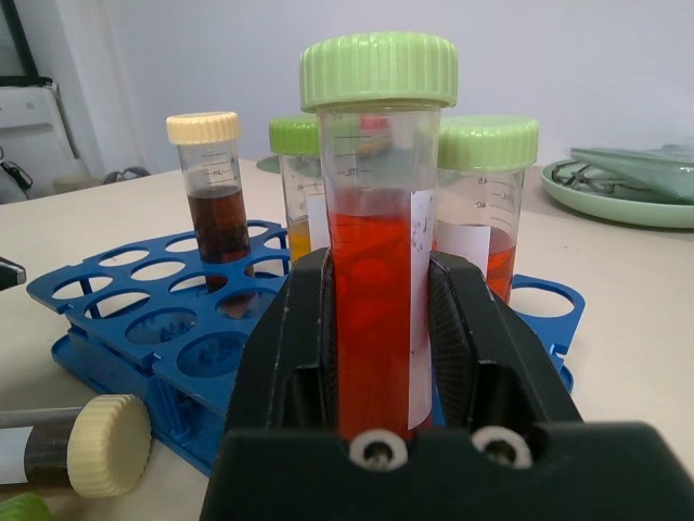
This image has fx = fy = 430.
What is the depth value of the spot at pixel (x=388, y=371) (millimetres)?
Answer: 99
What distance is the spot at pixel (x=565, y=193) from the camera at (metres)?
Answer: 0.39
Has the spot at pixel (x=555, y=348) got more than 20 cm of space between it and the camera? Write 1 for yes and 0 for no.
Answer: 0
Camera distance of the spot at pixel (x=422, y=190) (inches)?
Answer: 4
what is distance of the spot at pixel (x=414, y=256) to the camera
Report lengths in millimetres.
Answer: 94
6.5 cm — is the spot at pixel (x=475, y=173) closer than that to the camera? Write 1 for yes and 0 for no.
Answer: 0
